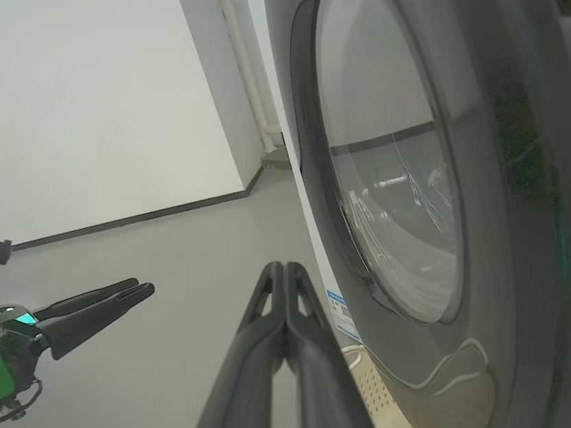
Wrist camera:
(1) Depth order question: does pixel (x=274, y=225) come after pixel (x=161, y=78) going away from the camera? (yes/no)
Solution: No.
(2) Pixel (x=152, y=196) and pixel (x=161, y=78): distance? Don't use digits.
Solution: Fifty-nine centimetres.
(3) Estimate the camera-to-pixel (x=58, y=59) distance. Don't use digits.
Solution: One hundred forty-nine centimetres.
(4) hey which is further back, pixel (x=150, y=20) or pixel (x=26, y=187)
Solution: Pixel (x=26, y=187).
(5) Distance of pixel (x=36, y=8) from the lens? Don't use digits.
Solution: One hundred thirty-nine centimetres.
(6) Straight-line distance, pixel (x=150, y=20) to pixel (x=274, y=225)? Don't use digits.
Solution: One hundred four centimetres.
